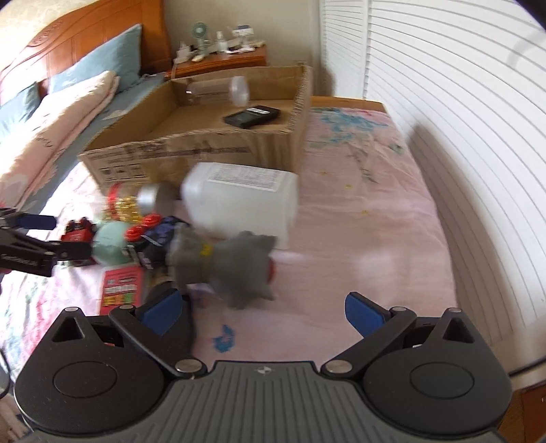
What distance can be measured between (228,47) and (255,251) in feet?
4.380

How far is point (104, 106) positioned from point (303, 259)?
1.107m

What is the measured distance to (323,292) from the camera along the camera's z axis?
7.21 inches

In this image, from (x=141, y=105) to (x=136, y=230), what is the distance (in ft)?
0.803

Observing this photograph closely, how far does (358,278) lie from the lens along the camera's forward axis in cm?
18.5

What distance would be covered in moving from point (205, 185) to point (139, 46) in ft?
4.299

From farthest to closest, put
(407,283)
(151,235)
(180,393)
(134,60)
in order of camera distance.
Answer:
(134,60) > (151,235) > (407,283) > (180,393)

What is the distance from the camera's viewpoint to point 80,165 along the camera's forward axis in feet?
1.228

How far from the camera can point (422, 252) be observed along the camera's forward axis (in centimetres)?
18.9

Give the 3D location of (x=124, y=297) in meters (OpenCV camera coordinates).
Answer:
(-0.118, 0.053, 0.186)

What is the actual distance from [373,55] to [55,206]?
0.807 metres

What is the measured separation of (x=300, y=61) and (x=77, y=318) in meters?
1.604

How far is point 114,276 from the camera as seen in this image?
0.201 meters

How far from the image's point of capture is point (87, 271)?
0.221 meters

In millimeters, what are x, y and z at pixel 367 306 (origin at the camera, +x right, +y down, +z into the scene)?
(46, 33, 105)

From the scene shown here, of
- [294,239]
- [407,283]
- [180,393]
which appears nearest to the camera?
[180,393]

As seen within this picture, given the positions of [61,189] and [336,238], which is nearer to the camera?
[336,238]

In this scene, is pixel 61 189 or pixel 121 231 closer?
pixel 121 231

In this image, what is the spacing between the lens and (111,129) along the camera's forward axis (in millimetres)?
276

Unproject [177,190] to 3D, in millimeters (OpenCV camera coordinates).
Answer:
(-91, -45, 253)

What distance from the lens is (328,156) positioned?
28.7cm

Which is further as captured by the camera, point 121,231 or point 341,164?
point 341,164

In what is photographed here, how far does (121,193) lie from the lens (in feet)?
0.741
